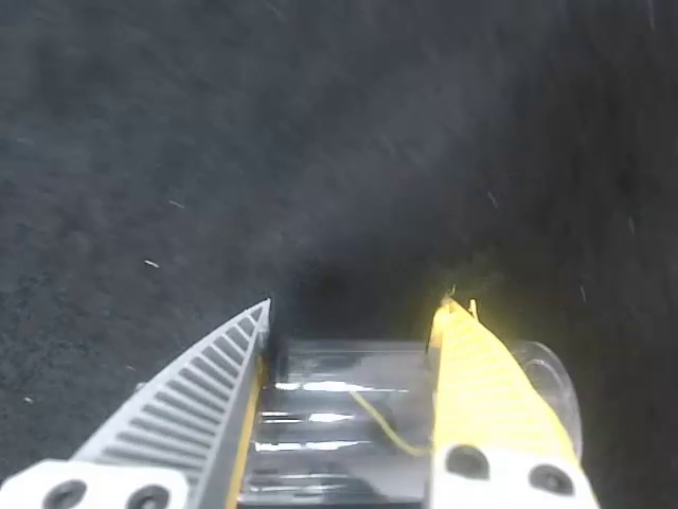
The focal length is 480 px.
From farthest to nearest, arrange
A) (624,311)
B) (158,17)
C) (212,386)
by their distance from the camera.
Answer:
1. (624,311)
2. (158,17)
3. (212,386)

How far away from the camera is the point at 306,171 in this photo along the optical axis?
0.14m

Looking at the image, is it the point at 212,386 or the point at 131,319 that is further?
the point at 131,319

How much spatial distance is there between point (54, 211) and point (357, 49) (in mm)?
94

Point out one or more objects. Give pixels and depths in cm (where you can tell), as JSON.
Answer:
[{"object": "black table", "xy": [212, 127], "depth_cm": 13.1}, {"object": "clear bottle", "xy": [340, 407]}]

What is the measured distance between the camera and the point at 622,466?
16.2 cm

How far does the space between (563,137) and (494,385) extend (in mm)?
78

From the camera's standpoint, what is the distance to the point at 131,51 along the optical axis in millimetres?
126

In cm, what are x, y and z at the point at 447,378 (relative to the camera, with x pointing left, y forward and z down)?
(-2.5, 10.0, 2.7)

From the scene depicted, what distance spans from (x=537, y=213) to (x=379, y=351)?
61 millimetres

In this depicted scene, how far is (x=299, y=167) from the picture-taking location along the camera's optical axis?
0.441 feet

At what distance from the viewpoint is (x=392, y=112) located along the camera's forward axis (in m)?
0.13

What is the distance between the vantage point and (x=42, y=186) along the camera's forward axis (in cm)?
13.3

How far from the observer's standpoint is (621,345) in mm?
151

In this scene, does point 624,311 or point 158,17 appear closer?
point 158,17

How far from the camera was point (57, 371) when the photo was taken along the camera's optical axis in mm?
145

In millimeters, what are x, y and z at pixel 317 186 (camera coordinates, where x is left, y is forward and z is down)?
(3, 136, -17)

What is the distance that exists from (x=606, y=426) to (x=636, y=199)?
7.4 centimetres
